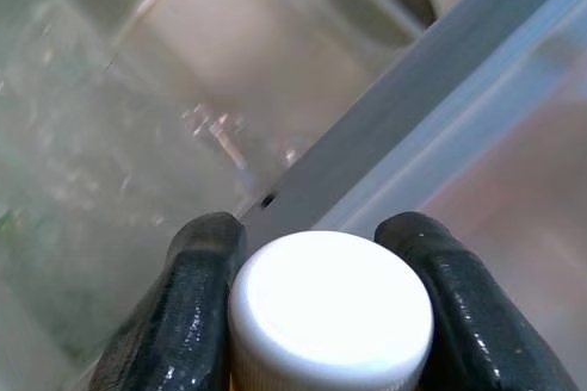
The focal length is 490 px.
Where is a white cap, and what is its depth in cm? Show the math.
Position in the image: (331, 315)
Opposite edges: (229, 311), (418, 374)
Size in the image = sqrt((418 - 229)^2 + (374 - 311)^2) = 199 px
Physical size: about 2.6 cm
Depth = focal length * physical size / size in the image = 490 * 2.6 / 199 = 6.4 cm
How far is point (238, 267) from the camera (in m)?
0.077
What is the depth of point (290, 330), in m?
0.062
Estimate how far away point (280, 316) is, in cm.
6.4
